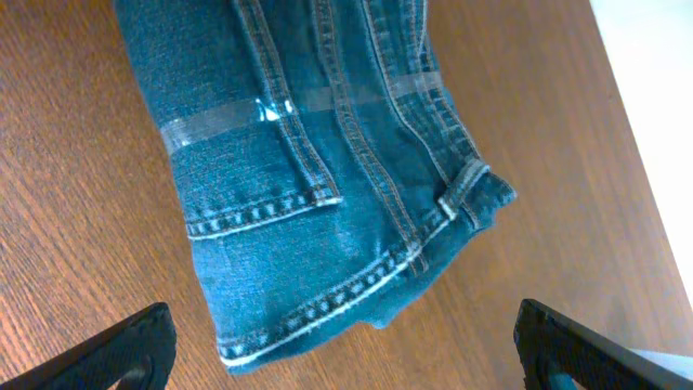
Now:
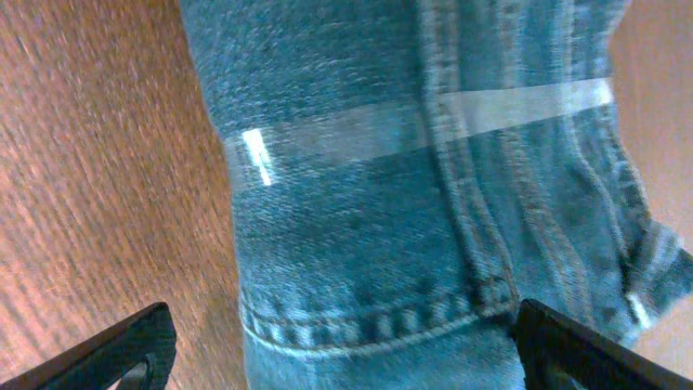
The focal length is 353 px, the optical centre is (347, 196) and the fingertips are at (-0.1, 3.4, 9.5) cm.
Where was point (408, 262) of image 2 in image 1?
[263, 178]
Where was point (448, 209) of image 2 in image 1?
[286, 151]
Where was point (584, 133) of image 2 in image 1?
[409, 109]
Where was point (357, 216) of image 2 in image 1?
[230, 157]
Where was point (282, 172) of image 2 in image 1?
[189, 140]
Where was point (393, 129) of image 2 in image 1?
[247, 113]
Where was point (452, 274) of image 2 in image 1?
[291, 183]
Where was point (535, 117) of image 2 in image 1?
[363, 101]
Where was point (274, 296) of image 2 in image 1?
[196, 206]
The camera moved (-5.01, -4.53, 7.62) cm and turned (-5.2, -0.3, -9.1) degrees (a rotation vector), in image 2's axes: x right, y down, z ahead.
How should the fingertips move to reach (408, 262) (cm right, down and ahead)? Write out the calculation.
Same point in image 1: (263, 178)
Lens distortion: small
Without the rotation = (263, 178) rotated by (5.2, 0.3, 9.1) degrees = (271, 133)
Shift in x = 271 - 408 = -137 px
Pixels from centre = 271 - 347 = -76 px
Depth = (focal length · move right - pixels from centre · move ahead) / shift = (353 · (-5.01) - (-76) · 7.62) / (-137) = (-1768.53 - (-579.12)) / (-137) = -1189.41 / (-137) = 8.7 cm
Right of the camera = (x - centre x) · depth / focal length = (408 - 347) · 8.7 / 353 = 1.5 cm
Down from the camera = (y - centre y) · depth / focal length = (262 - 196) · 8.7 / 353 = 1.6 cm
From the fingertips = (right, down, depth) - fingertips = (1.5, 1.6, 8.7) - (-0.1, 3.4, 9.5) = (1.6, -1.8, -0.8) cm
Between the fingers? no
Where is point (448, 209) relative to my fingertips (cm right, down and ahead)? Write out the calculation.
Same point in image 1: (286, 151)
Lens distortion: small
Without the rotation = (286, 151) rotated by (5.2, 0.3, 9.1) degrees = (297, 109)
Shift in x = 297 - 448 = -151 px
Pixels from centre = 297 - 347 = -50 px
Depth = (focal length · move right - pixels from centre · move ahead) / shift = (353 · (-5.01) - (-50) · 7.62) / (-151) = (-1768.53 - (-381)) / (-151) = -1387.53 / (-151) = 9.2 cm
Right of the camera = (x - centre x) · depth / focal length = (448 - 347) · 9.2 / 353 = 2.6 cm
Down from the camera = (y - centre y) · depth / focal length = (209 - 196) · 9.2 / 353 = 0.3 cm
From the fingertips = (right, down, depth) - fingertips = (2.6, 0.3, 9.2) - (-0.1, 3.4, 9.5) = (2.7, -3.1, -0.3) cm
Between the fingers? no
